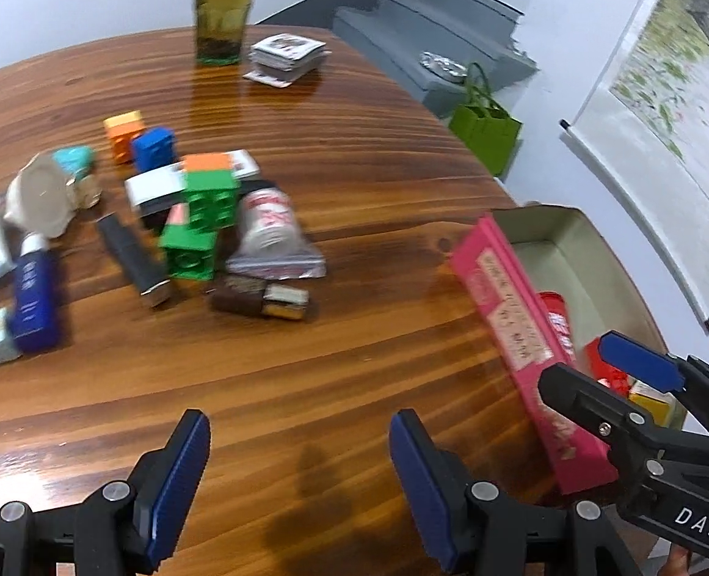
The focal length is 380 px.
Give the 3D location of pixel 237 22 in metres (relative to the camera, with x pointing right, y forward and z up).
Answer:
(-0.139, 0.396, 0.365)

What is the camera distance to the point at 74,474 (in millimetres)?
137

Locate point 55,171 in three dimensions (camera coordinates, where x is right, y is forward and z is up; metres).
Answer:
(-0.217, 0.203, 0.095)

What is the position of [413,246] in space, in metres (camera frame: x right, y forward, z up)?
(0.050, 0.310, 0.035)

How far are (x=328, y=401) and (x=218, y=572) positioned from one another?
115 millimetres

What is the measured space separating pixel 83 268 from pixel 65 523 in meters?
0.211

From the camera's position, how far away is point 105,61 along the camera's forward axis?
0.395 metres

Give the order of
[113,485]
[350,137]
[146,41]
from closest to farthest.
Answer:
[113,485] < [350,137] < [146,41]

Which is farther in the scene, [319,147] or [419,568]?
[319,147]

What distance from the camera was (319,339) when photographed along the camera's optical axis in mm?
232

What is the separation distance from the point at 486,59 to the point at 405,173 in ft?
3.667

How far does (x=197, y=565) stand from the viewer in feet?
0.442

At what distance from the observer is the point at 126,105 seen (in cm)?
33.4

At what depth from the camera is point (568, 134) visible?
103.8 cm

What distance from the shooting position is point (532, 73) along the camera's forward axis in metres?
1.149

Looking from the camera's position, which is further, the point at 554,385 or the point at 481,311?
the point at 481,311

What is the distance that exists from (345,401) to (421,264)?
135mm

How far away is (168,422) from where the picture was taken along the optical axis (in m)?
0.173

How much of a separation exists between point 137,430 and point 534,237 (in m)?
0.392

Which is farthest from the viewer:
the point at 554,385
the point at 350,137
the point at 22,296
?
the point at 350,137

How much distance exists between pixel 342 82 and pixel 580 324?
43.2 cm

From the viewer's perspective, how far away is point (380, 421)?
0.212 m

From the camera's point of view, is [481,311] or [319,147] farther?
[319,147]
